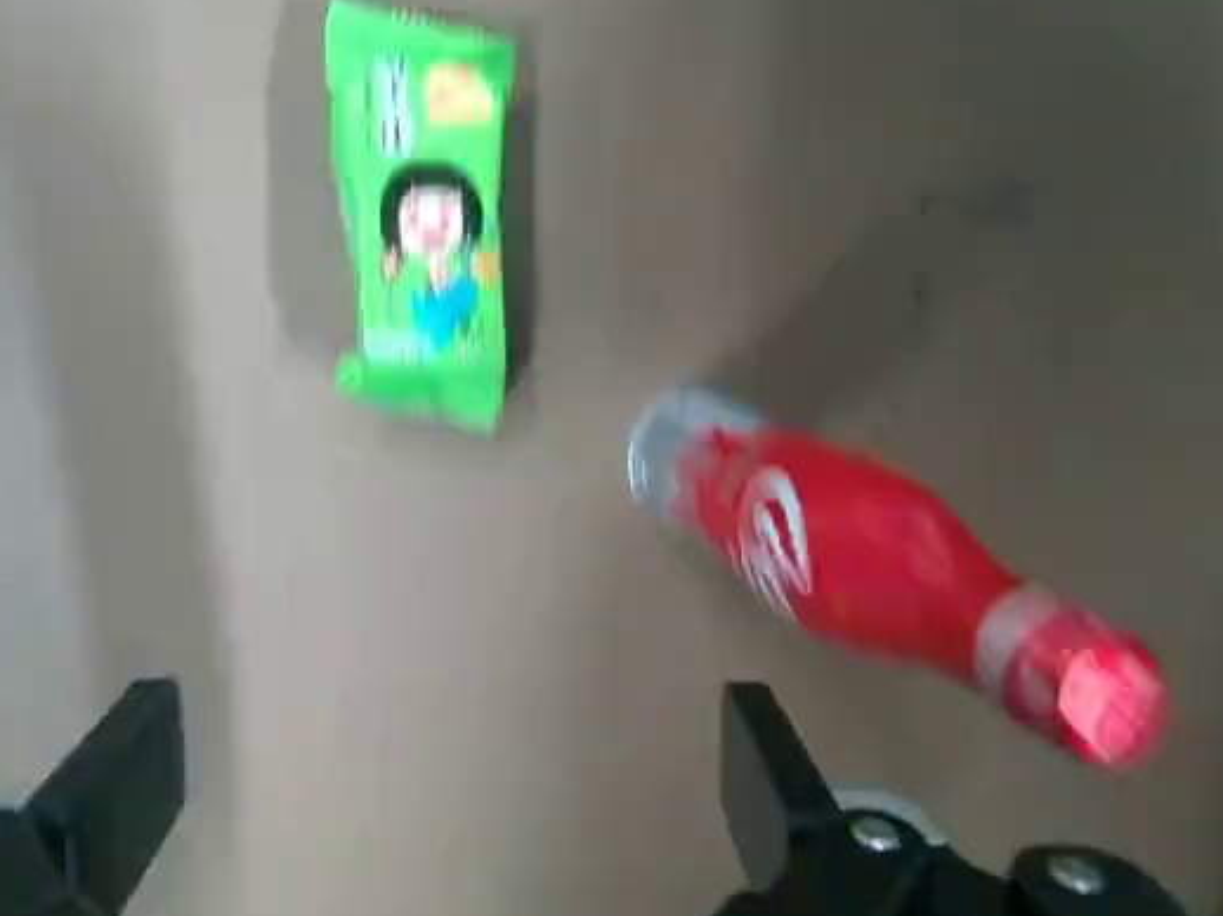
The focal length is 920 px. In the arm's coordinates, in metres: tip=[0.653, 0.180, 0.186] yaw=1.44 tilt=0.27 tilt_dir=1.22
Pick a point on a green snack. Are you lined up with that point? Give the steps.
Green snack: at (419, 83)
Going straight down, the gripper lands at: (358, 442)
Offset right in the picture ≈ 0.020 m
Offset up in the picture ≈ 0.120 m
Picture right, in the arm's axes = (cos(yaw), sin(yaw)) = (cos(1.44), sin(1.44)) = (0.130, 0.991)
Picture up, in the arm's axes = (-sin(yaw), cos(yaw)) = (-0.991, 0.130)
Move = offset right * picture right + offset up * picture up = 0.020 * (0.130, 0.991) + 0.120 * (-0.991, 0.130) = (-0.116, 0.035) m
Target = tip + move = (0.653, 0.180) + (-0.116, 0.035) = (0.537, 0.215) m
Distance to move = sqrt((-0.116)^2 + 0.035^2) = 0.121 m
Lined up (within 0.02 m)? 0.121 >= 0.02, so no
